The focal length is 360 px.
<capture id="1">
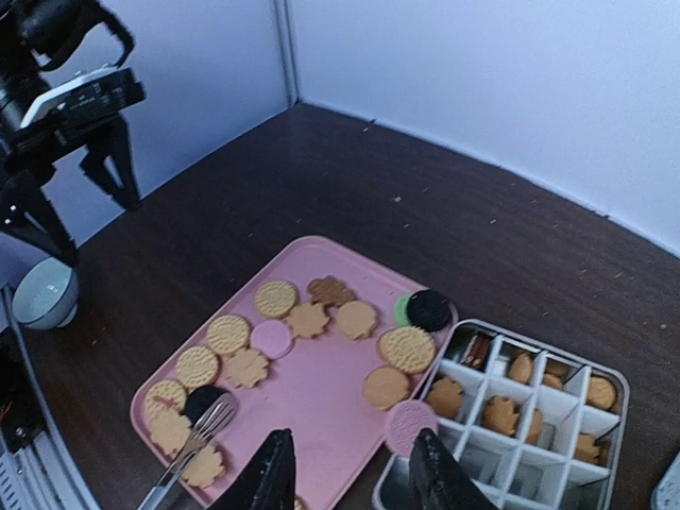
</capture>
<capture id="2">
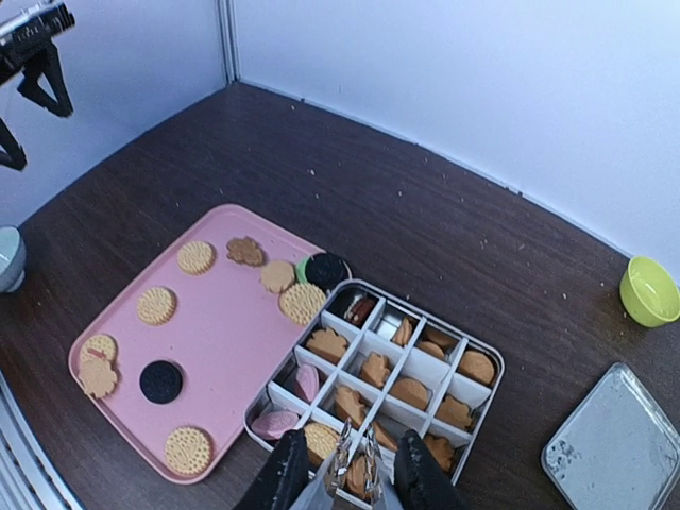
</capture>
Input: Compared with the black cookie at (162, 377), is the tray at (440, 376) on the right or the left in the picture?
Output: Right
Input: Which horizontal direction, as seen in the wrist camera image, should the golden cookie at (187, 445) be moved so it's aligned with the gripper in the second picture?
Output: Right
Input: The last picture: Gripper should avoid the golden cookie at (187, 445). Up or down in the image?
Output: Up
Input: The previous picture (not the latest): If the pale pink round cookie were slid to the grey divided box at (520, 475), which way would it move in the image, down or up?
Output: Down
